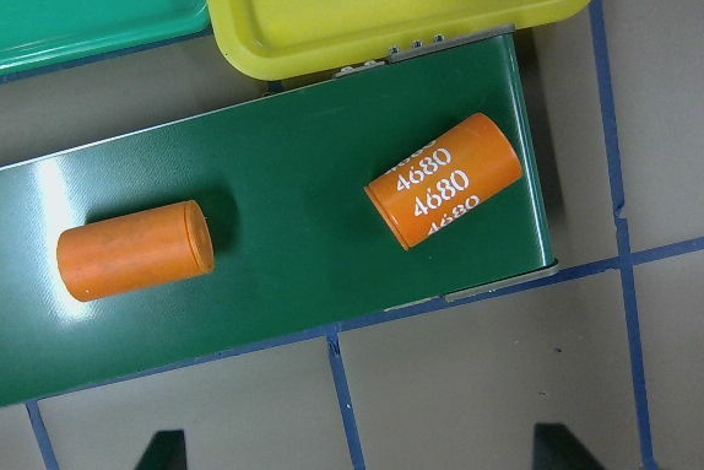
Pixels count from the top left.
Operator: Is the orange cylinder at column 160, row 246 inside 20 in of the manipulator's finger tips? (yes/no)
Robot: yes
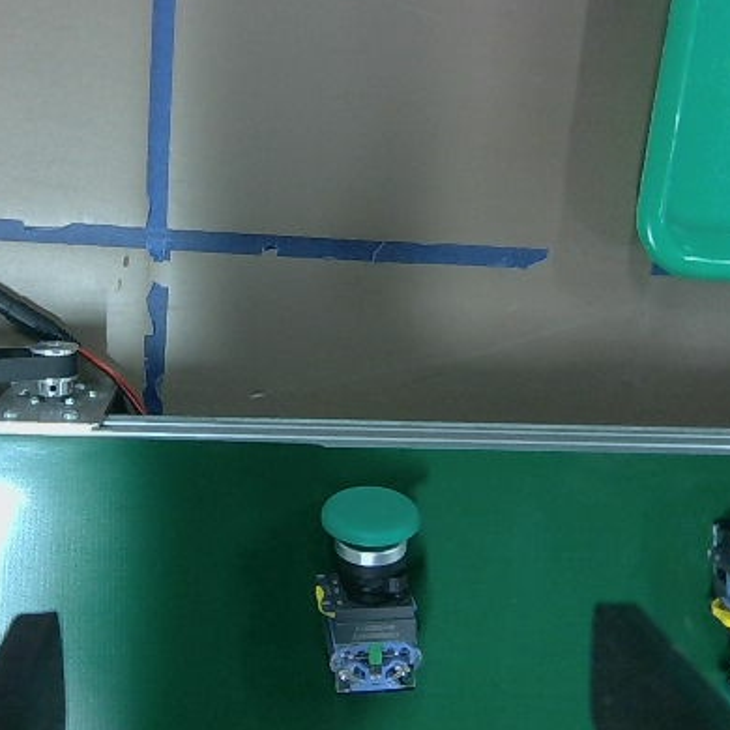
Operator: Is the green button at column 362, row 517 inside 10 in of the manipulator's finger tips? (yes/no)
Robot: yes
